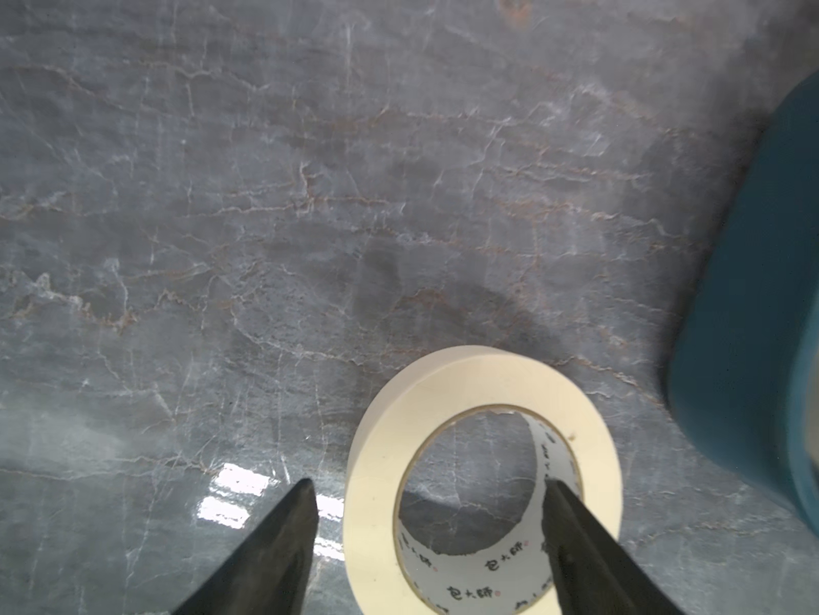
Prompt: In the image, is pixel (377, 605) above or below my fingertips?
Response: Below

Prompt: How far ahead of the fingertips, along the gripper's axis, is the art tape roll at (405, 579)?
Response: 1.0 cm

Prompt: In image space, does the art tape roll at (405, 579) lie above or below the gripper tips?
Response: Below

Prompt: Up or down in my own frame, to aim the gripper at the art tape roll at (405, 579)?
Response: Down

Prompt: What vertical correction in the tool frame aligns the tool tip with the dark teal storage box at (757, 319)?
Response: Up 1.6 cm

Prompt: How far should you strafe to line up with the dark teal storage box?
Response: Right 14.2 cm

